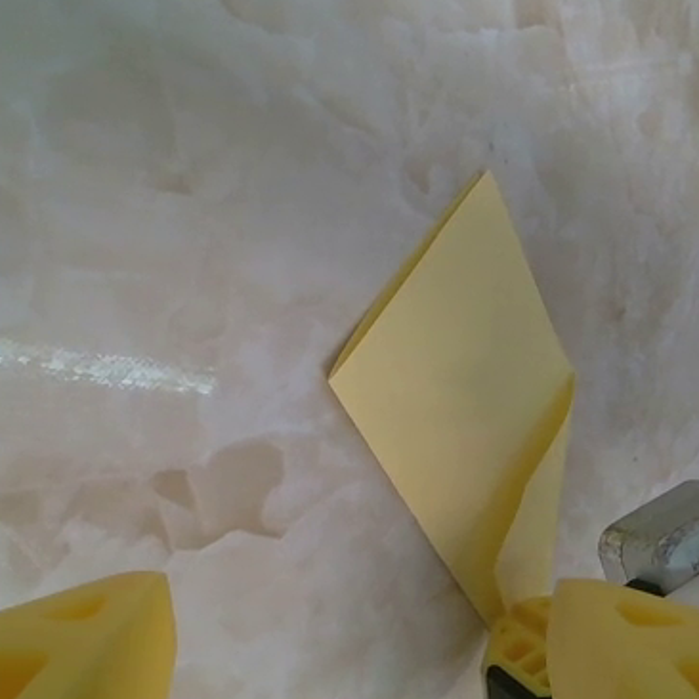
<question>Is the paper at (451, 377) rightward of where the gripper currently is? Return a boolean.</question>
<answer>true</answer>
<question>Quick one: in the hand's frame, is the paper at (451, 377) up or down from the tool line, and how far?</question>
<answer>down by 51 mm</answer>
